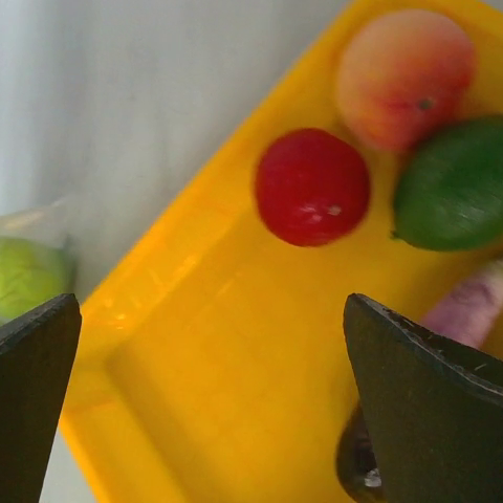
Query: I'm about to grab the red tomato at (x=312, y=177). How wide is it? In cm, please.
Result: Around 6.6 centimetres across.
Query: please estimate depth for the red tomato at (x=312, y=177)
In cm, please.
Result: Its depth is about 25.3 centimetres.
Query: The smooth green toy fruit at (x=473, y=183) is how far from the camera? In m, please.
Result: Around 0.227 metres.
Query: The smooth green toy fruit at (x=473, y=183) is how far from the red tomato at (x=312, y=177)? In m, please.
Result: My estimate is 0.081 metres.
